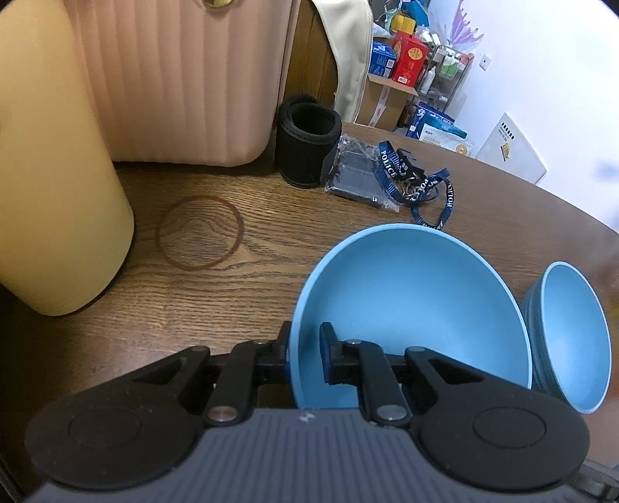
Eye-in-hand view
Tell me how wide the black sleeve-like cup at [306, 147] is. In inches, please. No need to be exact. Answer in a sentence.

The estimated width of the black sleeve-like cup at [306, 147] is 2 inches.

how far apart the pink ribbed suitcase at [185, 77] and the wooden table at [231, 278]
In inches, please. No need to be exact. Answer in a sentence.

Going straight from the pink ribbed suitcase at [185, 77] to the wooden table at [231, 278] covers 6 inches.

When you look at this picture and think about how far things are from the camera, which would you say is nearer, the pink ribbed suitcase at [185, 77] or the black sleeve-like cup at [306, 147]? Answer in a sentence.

When the pink ribbed suitcase at [185, 77] and the black sleeve-like cup at [306, 147] are compared by distance to the camera, the closer is the pink ribbed suitcase.

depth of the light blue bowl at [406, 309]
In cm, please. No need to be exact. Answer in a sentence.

The range from the camera to the light blue bowl at [406, 309] is 18 centimetres.

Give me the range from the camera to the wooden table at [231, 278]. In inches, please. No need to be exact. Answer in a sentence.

The camera is separated from the wooden table at [231, 278] by 8 inches.

